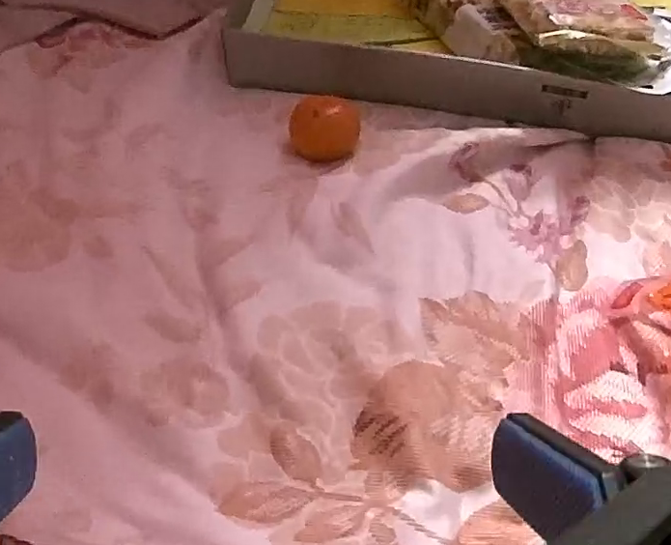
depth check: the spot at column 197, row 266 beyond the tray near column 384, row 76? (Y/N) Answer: N
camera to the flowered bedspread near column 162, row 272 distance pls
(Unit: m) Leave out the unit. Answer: 0.28
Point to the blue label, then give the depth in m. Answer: Not found
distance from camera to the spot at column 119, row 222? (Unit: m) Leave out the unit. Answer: 0.30
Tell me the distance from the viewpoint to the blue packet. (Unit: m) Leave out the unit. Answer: No blue packet in view
